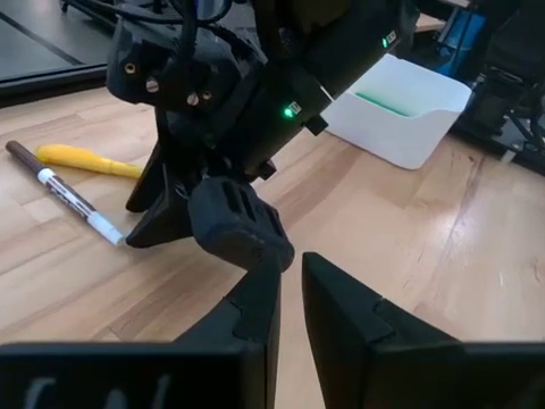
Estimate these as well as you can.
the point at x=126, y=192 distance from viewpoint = 11.2 in.
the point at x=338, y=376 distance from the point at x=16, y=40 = 118.5 in.
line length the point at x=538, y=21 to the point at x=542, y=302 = 13.3 in.
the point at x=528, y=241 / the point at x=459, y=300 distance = 6.0 in.
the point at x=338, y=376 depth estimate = 2.9 in.
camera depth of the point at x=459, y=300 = 11.3 in.
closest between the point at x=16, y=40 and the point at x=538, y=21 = The point at x=538, y=21.
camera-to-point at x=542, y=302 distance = 12.2 in.
